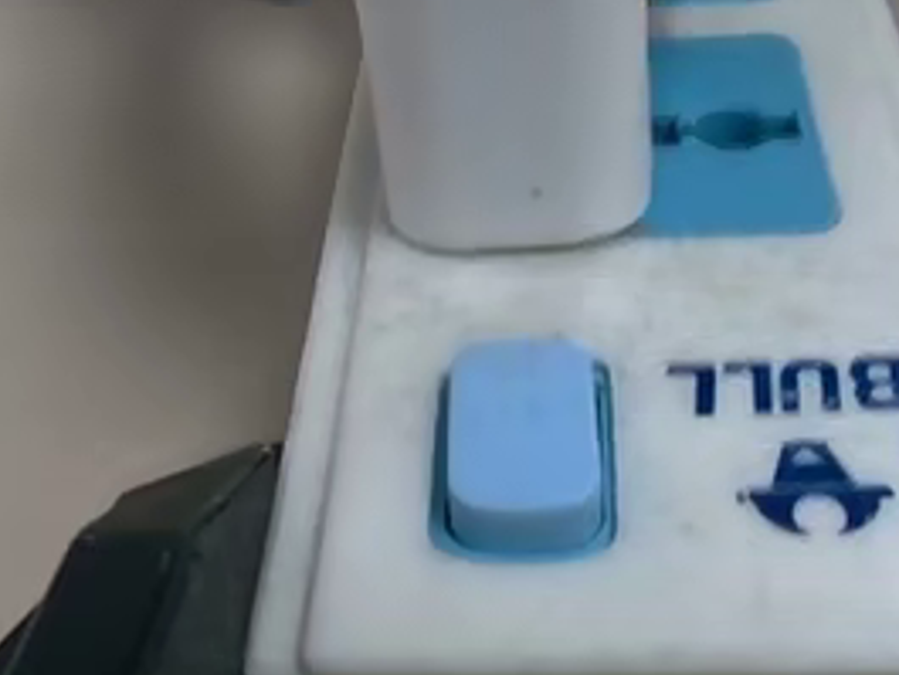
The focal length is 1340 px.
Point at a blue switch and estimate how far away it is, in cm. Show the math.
Location: (520, 449)
Edges: (439, 447), (608, 447)
Span in the image = 608 - 439 = 169 px
Physical span ≈ 1.2 cm
Distance from the camera = focal length · physical span / span in the image = 1340 · 1.2 / 169 = 9.5 cm
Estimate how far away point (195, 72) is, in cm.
19.0
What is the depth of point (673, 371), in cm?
10.1
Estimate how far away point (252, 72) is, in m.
0.190
